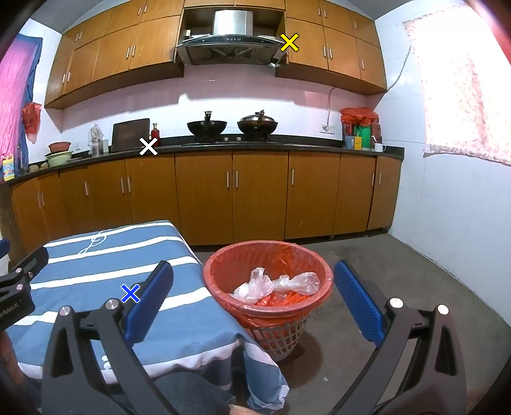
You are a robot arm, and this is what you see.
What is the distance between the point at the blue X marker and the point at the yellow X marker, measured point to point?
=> 1.832 m.
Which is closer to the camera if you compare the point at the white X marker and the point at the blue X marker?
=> The point at the blue X marker.
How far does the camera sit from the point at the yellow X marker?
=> 1.175 m.
